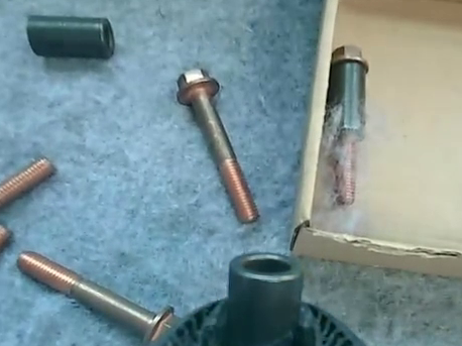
The physical width of the lone sleeve comes out to 18 mm.
In this image, the depth of the lone sleeve is roughly 211 mm.
The cardboard box sits 164 mm from the camera.
From the cardboard box located at column 406, row 254 to the lone sleeve located at column 69, row 37 it is 179 mm.
